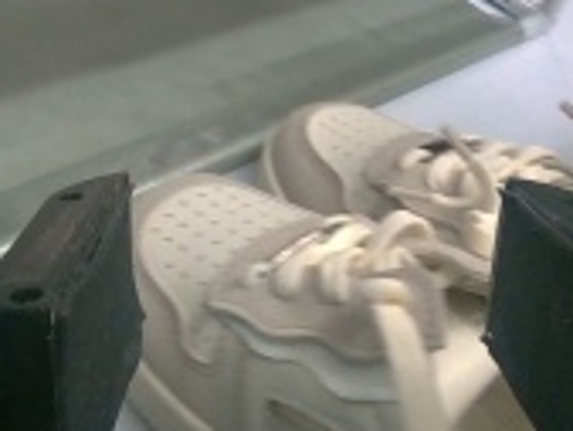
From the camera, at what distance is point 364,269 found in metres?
0.16

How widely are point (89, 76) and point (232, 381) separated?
0.17 m

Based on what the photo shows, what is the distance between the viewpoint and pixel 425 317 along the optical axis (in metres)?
0.15

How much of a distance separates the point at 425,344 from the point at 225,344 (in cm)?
4.8

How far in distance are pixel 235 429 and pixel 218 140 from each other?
137mm

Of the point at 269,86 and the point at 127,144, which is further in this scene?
the point at 269,86

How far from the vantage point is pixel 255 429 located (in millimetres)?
169

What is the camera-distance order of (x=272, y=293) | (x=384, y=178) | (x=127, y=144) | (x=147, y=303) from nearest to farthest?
1. (x=272, y=293)
2. (x=147, y=303)
3. (x=384, y=178)
4. (x=127, y=144)

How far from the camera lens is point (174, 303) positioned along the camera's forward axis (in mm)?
183

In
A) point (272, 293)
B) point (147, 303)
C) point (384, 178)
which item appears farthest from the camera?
point (384, 178)

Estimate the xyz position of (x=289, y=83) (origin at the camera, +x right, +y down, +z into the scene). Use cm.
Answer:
(0.1, -5.8, 32.3)

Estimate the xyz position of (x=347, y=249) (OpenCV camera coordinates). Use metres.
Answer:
(0.013, 0.008, 0.167)

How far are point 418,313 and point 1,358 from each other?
0.10 m

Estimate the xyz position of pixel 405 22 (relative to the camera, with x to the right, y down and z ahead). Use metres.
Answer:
(0.061, -0.101, 0.387)

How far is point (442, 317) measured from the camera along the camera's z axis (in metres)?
0.15

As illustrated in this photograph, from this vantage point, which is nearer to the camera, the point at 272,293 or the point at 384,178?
the point at 272,293

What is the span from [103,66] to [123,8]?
1.92 inches

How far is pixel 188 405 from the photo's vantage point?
0.18 meters

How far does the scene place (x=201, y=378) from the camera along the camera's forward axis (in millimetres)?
176

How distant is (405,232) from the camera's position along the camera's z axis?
0.556 feet

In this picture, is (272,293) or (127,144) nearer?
(272,293)

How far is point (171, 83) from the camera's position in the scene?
11.99 inches

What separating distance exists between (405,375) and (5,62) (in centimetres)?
22.1
